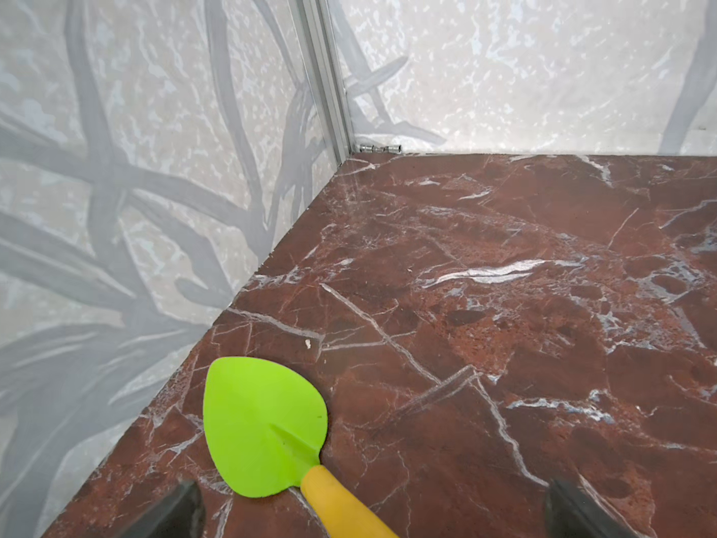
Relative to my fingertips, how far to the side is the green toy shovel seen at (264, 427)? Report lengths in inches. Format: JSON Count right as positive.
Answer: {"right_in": -3}
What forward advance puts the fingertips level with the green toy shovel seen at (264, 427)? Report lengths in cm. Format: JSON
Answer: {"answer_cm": 10}
